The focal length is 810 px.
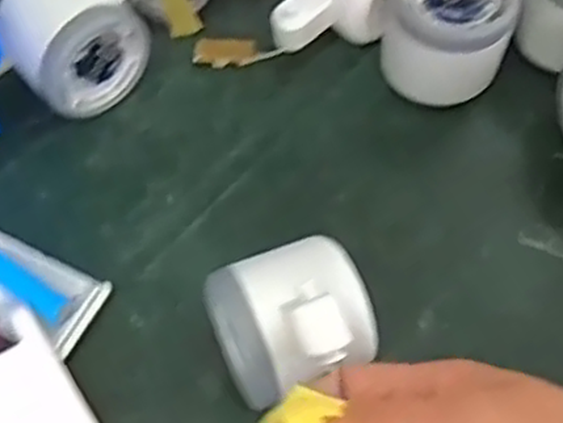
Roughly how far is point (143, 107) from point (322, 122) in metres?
0.09

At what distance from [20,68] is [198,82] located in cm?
9.1

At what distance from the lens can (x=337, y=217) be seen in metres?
0.38

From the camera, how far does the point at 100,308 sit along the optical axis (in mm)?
353

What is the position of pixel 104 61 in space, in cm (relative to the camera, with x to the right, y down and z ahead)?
(-8.7, -7.3, 39.7)

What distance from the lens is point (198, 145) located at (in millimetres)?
413

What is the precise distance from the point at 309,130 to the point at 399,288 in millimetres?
96

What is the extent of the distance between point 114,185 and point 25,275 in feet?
0.21

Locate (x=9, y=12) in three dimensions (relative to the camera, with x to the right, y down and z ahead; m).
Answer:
(-0.131, -0.096, 0.391)

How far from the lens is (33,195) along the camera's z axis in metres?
0.39

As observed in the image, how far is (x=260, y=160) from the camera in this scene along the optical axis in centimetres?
40.2

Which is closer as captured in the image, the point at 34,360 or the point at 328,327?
the point at 328,327

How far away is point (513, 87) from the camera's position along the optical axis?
0.43m

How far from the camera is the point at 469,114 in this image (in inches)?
16.25

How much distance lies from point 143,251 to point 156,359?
55 millimetres

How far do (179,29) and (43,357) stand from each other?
19.5 centimetres

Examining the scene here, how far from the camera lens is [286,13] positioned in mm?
411

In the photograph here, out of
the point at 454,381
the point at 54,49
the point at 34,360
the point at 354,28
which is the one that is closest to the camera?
the point at 454,381

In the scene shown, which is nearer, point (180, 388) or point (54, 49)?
point (180, 388)

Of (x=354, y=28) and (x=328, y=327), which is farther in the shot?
(x=354, y=28)

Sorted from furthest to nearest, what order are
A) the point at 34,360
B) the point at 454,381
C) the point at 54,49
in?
1. the point at 54,49
2. the point at 34,360
3. the point at 454,381

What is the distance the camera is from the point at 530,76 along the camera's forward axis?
0.43 metres

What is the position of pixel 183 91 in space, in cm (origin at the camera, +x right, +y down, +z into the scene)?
(-5.2, -6.3, 42.8)
